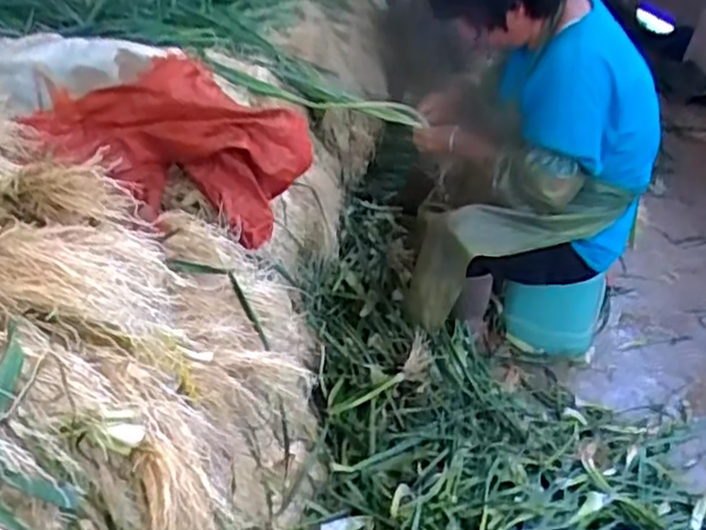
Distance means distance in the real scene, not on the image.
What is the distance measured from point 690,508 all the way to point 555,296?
58.4cm

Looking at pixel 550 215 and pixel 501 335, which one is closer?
pixel 550 215

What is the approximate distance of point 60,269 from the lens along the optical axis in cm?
53.1

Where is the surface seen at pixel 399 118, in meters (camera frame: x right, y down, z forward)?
(0.127, -0.398, 1.967)

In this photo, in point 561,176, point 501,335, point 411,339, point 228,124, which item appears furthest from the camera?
point 501,335

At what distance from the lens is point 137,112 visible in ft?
2.945

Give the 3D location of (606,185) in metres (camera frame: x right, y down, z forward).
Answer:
(0.540, -0.168, 1.529)

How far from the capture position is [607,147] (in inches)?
54.46

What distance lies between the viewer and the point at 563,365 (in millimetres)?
1763

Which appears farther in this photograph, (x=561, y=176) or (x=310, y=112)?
(x=310, y=112)

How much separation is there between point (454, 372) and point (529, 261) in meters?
0.283

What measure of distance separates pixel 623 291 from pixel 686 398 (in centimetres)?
48.7

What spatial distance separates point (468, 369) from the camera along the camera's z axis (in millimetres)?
1599

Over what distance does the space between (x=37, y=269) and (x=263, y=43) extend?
1.878 metres

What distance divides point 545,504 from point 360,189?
149.1 cm

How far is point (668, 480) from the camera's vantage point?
1378mm

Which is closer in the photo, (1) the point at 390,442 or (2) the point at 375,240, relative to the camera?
(1) the point at 390,442

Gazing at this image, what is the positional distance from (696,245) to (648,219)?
0.167 metres

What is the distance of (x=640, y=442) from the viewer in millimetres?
1499

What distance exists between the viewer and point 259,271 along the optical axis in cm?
87.6

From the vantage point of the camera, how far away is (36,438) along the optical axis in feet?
1.577

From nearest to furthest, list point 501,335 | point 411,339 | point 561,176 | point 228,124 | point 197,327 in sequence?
point 197,327, point 228,124, point 561,176, point 411,339, point 501,335

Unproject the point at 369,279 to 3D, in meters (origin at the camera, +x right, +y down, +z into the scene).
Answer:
(0.039, 0.034, 1.730)
